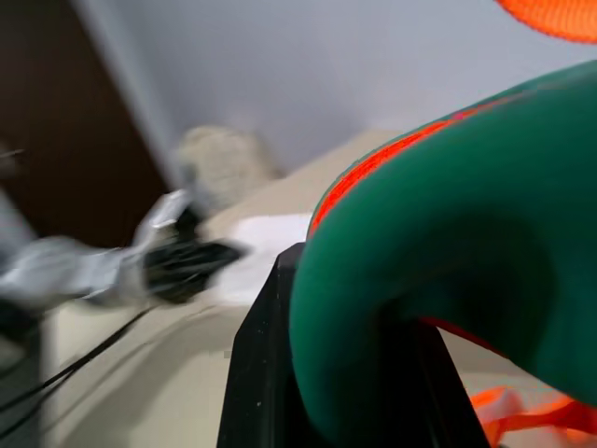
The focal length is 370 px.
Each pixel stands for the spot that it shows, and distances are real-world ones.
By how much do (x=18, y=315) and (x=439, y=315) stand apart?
0.410m

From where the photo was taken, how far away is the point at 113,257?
365mm

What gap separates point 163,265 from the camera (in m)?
0.340

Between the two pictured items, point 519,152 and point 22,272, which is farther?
point 22,272

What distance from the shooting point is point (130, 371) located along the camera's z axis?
393mm

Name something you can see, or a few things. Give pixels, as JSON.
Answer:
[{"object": "backpack", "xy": [448, 234]}]

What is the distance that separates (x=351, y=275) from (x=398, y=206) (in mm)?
13

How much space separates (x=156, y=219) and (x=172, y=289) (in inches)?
3.02

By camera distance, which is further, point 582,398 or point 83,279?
point 83,279

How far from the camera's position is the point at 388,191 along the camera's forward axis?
0.055m

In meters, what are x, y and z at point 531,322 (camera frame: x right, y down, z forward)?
(0.041, 0.017, 0.063)

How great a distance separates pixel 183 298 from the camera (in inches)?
13.67

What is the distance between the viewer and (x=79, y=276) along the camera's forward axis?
1.210 feet

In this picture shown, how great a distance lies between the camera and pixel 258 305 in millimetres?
70

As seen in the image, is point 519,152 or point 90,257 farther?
point 90,257

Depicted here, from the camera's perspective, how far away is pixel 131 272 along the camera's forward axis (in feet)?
1.136

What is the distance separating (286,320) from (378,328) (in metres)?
0.015

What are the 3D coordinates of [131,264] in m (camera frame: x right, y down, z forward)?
(-0.154, 0.039, 0.348)
